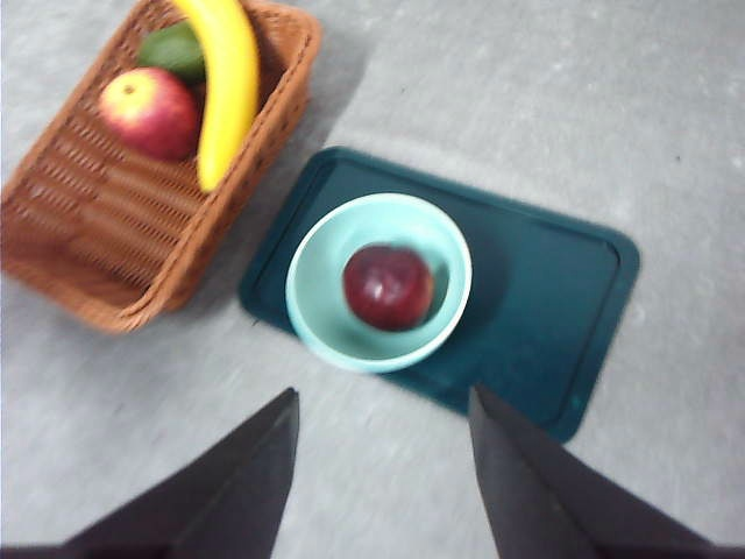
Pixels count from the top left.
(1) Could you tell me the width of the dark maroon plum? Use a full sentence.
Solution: The estimated width of the dark maroon plum is 58 millimetres.
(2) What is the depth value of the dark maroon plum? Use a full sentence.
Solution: From the viewpoint of this photo, the dark maroon plum is 331 millimetres away.
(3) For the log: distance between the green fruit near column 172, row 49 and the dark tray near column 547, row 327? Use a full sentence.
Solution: distance from the green fruit to the dark tray is roughly 372 millimetres
